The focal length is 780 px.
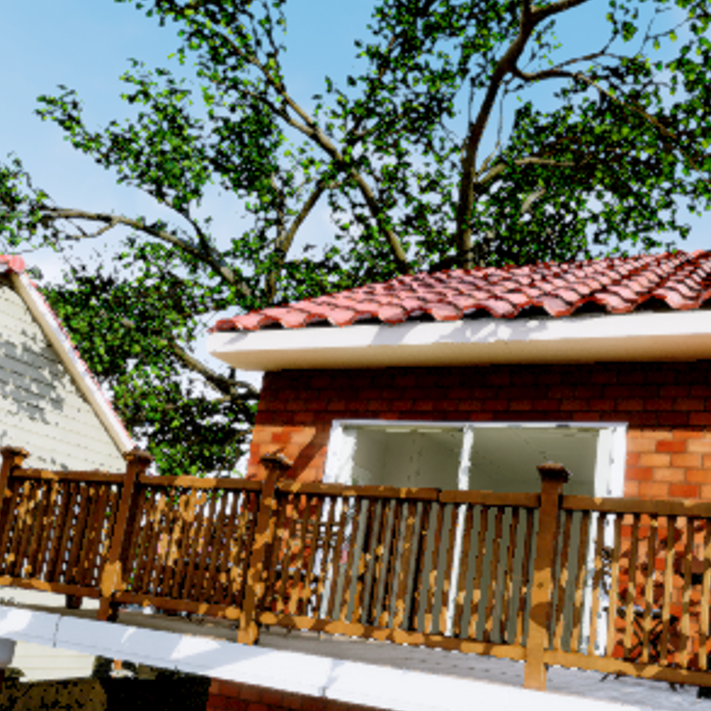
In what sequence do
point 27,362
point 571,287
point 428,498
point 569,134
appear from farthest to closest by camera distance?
point 569,134
point 27,362
point 571,287
point 428,498

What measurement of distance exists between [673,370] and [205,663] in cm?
457

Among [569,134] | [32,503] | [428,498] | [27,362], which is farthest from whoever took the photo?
[569,134]

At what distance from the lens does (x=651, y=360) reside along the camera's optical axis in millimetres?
6652

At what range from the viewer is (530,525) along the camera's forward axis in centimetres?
377

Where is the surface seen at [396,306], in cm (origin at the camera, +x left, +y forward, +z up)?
(-44, 787, 44)

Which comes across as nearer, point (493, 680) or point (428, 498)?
point (493, 680)

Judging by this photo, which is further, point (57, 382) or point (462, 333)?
point (57, 382)

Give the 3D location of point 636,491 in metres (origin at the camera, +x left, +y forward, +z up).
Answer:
(-2.42, 6.34, -1.17)

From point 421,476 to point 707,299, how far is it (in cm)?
520

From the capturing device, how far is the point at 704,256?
31.4 ft

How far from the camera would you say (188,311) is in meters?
31.8

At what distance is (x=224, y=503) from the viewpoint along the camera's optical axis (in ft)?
15.6

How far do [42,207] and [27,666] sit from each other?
80.2ft

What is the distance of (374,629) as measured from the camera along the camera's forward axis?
3948 millimetres

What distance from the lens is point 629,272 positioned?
8.65m

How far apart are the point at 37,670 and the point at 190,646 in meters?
13.0

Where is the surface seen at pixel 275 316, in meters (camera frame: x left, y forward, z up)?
(0.76, 8.00, 0.33)

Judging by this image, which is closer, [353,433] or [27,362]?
[353,433]

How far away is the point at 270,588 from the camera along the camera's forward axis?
4.37 meters

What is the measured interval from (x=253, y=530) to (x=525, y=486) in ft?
31.3

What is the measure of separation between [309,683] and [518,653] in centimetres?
115

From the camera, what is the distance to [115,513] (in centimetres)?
515
